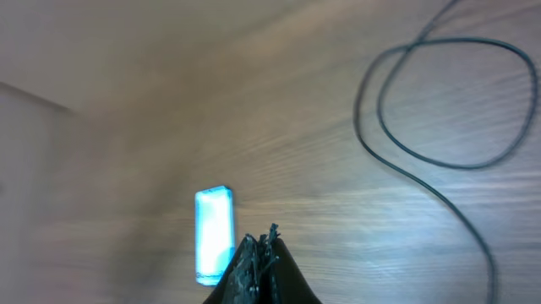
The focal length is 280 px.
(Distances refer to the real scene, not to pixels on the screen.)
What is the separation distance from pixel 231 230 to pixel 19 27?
25.21 inches

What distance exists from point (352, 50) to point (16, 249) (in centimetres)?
105.4

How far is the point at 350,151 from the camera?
1.317 feet

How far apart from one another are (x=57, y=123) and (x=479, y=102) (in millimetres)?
1166

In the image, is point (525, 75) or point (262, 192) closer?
point (525, 75)

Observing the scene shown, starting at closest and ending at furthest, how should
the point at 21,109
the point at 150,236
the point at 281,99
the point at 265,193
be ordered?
the point at 265,193, the point at 281,99, the point at 150,236, the point at 21,109

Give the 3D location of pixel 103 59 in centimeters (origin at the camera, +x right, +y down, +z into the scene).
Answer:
(-41.6, -23.1, 68.8)

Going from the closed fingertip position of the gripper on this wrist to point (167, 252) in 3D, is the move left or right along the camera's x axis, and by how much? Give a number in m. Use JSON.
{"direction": "left", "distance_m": 0.192}

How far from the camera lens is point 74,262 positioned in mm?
668

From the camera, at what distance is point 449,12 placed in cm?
38.7

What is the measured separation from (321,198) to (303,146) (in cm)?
8.9

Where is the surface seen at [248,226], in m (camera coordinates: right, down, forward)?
(-0.031, 0.125, 0.449)

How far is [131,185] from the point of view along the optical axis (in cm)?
63.9

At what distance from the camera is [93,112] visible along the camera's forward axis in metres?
0.845

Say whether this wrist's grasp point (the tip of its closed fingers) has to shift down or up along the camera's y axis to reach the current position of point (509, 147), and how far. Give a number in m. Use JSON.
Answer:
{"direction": "up", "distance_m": 0.039}

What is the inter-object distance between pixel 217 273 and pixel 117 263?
0.920 feet

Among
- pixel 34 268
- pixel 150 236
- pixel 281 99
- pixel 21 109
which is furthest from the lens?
pixel 21 109

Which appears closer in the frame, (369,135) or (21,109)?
(369,135)

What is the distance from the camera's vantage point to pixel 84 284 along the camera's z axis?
62.3cm

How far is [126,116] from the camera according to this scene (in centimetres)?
74.0

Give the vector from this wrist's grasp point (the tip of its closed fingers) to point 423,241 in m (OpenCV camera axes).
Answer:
(0.186, 0.074, 0.230)

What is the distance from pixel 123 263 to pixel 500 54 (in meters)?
0.735

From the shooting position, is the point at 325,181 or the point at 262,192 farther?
the point at 262,192

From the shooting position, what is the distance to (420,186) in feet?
1.125

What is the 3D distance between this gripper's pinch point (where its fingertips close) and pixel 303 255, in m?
0.322

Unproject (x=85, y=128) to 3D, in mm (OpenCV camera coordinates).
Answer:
(-562, -68, 840)

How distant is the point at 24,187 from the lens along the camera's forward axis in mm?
852
